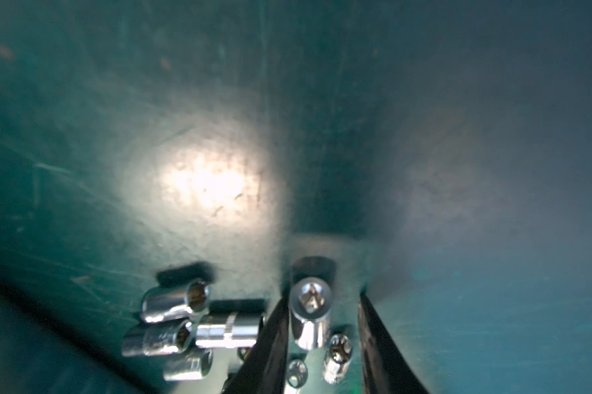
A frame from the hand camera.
I can touch the shiny metal socket at pixel 311,294 with my fingertips by moving 3 millimeters to the left, 21 millimeters up and 6 millimeters back.
The TCP must translate sideways to align with the chrome socket at pixel 180,302, by 47 millimeters to the left.
